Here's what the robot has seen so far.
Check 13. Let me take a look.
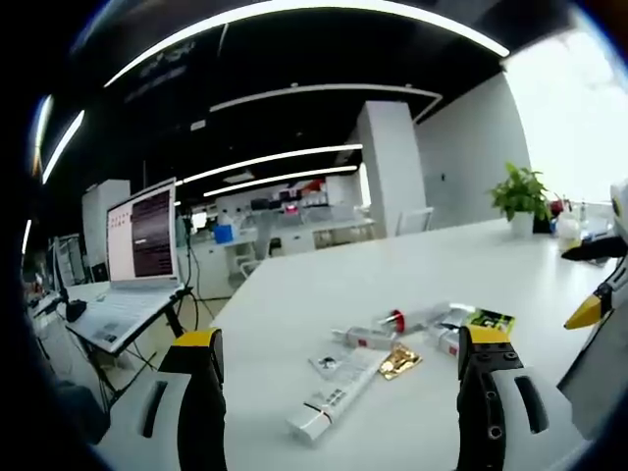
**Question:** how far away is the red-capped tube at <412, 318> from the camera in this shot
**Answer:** 13 in

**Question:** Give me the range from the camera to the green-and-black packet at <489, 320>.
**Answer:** 11 in

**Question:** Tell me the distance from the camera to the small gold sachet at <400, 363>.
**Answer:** 10 in

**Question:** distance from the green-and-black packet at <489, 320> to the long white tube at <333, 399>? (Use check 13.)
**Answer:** 12 in

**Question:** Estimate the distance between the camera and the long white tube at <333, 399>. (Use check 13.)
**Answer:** 7 in

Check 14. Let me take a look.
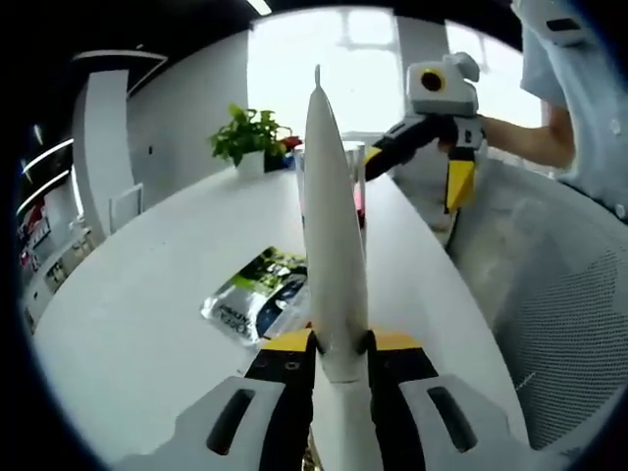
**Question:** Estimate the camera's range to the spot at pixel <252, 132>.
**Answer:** 31 in

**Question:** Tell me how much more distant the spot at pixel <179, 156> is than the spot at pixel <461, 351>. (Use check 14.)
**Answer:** 67 in

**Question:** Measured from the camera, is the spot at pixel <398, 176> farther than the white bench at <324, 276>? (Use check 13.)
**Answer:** Yep

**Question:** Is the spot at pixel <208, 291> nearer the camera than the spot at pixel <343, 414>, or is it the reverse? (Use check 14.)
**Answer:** The spot at pixel <343, 414>

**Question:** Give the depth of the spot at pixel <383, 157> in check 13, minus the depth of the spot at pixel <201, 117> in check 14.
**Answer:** 35 in

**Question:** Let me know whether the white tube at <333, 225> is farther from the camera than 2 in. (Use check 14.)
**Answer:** Yep

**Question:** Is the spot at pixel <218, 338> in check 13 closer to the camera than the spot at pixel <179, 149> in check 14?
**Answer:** Yep

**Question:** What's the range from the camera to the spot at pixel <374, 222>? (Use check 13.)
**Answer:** 103 in

